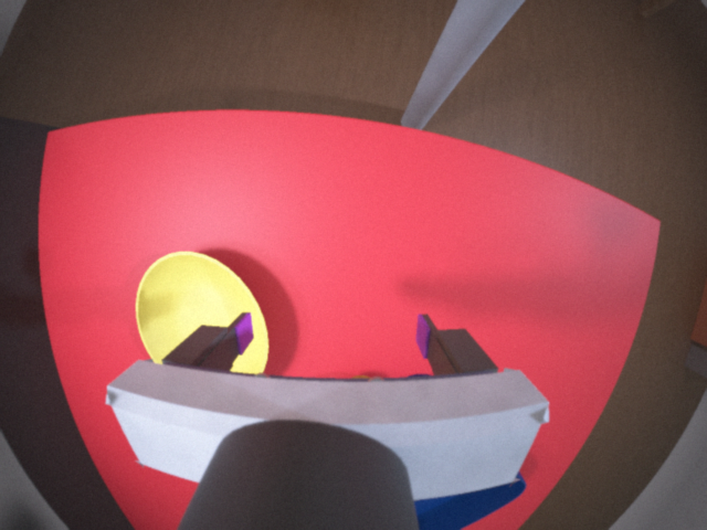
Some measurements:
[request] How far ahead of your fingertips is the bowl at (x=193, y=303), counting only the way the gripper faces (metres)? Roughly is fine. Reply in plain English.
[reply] Measured along the approach axis, the fingertips are short of the bowl at (x=193, y=303) by 0.13m.
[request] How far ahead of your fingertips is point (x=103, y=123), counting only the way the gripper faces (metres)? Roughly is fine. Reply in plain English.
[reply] Measured along the approach axis, the fingertips are short of point (x=103, y=123) by 0.14m.
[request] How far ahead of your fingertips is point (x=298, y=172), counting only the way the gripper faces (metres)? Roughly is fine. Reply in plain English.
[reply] Measured along the approach axis, the fingertips are short of point (x=298, y=172) by 0.14m.
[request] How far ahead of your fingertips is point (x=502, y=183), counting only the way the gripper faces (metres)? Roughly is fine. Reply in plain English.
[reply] Measured along the approach axis, the fingertips are short of point (x=502, y=183) by 0.13m.
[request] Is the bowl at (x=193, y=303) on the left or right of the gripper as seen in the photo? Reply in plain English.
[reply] For alignment with the bowl at (x=193, y=303), the direction of travel is left.
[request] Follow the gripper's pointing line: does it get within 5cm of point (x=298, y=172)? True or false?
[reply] false
